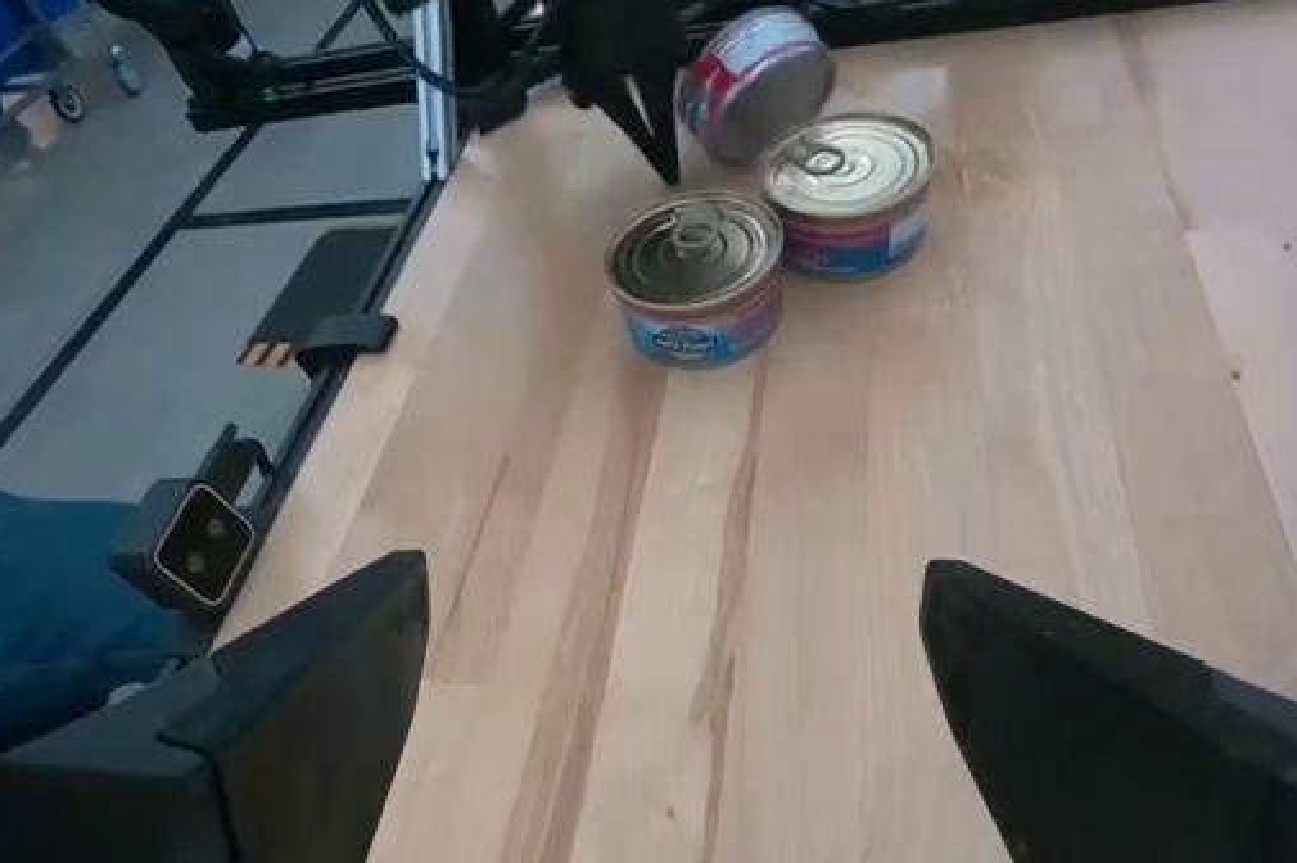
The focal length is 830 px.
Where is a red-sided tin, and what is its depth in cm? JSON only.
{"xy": [753, 86], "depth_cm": 41.7}
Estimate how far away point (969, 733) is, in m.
0.095
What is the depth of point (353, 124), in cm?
255.6
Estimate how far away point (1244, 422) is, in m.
0.317
